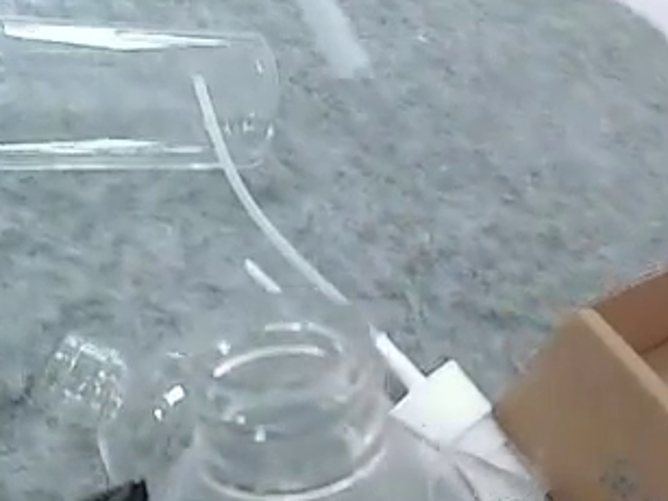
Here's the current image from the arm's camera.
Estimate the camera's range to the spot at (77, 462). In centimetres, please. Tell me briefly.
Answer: The z-distance from the camera to the spot at (77, 462) is 22.2 centimeters.
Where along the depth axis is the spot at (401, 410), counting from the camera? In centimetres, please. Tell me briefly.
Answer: From where the picture was taken, the spot at (401, 410) is about 25.4 centimeters away.
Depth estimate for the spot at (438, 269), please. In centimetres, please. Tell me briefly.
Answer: The spot at (438, 269) sits 31.8 centimeters from the camera.
